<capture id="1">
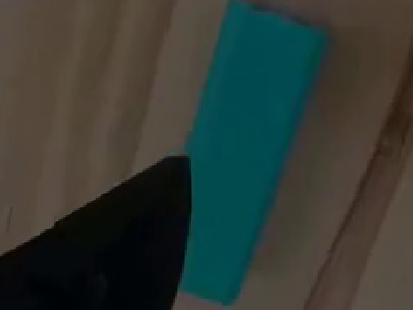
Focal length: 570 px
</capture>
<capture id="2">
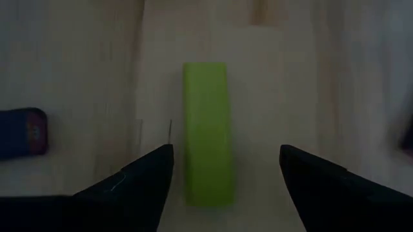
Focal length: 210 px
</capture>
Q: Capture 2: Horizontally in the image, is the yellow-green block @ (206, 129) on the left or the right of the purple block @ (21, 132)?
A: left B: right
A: B
